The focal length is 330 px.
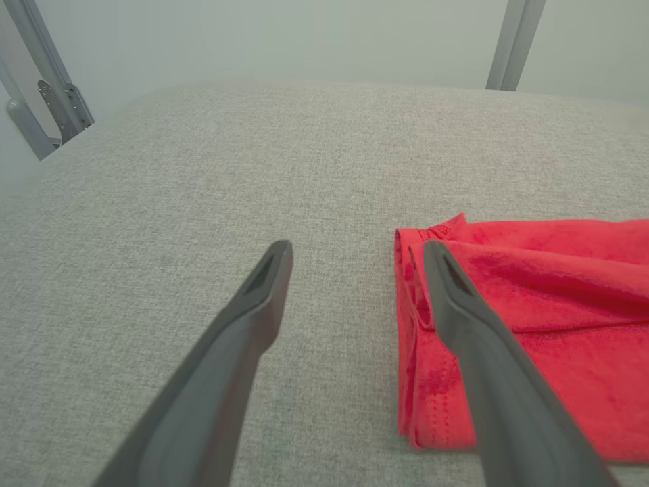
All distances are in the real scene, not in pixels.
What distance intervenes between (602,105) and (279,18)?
0.58 meters

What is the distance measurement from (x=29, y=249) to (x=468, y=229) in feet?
0.89

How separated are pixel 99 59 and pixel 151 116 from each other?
58.4 centimetres

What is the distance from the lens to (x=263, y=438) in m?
0.14

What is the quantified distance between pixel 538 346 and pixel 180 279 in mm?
186

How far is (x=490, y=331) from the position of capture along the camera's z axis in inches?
2.77

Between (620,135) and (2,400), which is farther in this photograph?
(620,135)

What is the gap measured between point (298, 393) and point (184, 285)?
0.09 meters

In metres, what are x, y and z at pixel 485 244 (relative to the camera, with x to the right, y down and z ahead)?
(0.090, 0.000, 0.177)

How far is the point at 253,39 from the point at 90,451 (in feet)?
2.41

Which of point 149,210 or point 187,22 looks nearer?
point 149,210

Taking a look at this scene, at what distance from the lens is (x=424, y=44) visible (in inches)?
24.56

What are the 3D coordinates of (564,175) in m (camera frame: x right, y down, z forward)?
(0.181, -0.051, 0.231)

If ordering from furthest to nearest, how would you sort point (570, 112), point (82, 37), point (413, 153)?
point (82, 37), point (570, 112), point (413, 153)

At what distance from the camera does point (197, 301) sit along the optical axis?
179 millimetres

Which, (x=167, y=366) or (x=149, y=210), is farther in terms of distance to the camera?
(x=149, y=210)

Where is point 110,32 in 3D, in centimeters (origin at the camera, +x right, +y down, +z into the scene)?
(-45.9, -45.2, 69.9)

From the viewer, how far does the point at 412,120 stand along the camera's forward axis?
0.999 ft

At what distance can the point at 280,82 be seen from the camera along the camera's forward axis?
0.41m

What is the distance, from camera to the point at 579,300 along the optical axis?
0.500 feet

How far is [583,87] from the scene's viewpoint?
633 mm

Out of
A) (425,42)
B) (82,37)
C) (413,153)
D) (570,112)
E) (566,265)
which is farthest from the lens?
(82,37)

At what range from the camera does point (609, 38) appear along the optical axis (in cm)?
56.4
